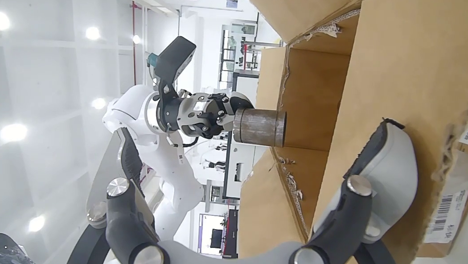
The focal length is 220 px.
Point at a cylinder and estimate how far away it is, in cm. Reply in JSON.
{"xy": [254, 126], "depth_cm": 30.3}
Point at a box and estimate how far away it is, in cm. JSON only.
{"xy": [407, 54], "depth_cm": 10.2}
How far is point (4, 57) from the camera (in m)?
2.720
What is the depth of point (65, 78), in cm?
365.7
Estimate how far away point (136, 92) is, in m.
0.425
